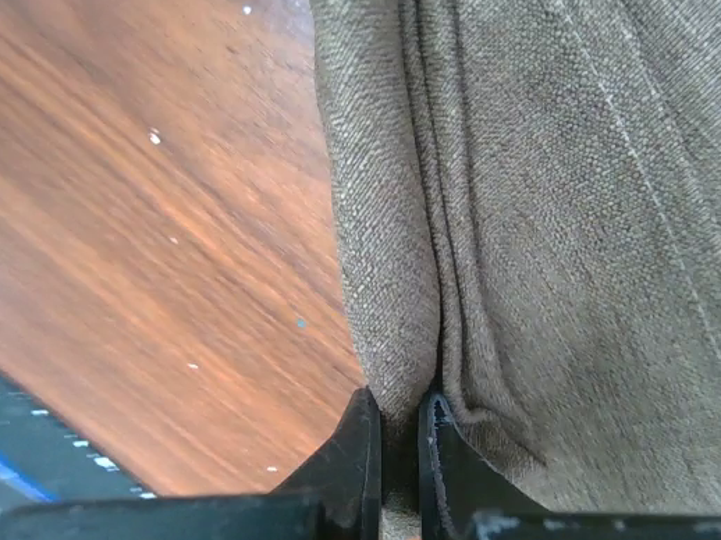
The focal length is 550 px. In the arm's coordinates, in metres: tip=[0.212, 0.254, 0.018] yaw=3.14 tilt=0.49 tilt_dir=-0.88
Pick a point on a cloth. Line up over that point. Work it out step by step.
Cloth: at (588, 184)
Going straight down, the gripper lands at: (417, 378)
Offset right in the picture ≈ 0.039 m
Offset up in the picture ≈ 0.060 m
Picture right, in the arm's axes = (cos(yaw), sin(yaw)) = (cos(3.14), sin(3.14)) = (-1.000, 0.002)
Picture up, in the arm's axes = (-sin(yaw), cos(yaw)) = (-0.002, -1.000)
Move = offset right × picture right + offset up × picture up = 0.039 × (-1.000, 0.002) + 0.060 × (-0.002, -1.000) = (-0.039, -0.060) m
Goal = tip + move = (0.212, 0.254) + (-0.039, -0.060) = (0.173, 0.194) m
Length of the move = √((-0.039)² + (-0.060)²) = 0.072 m
Already lined up (within 0.02 m)? 0.072 ≥ 0.02, so no
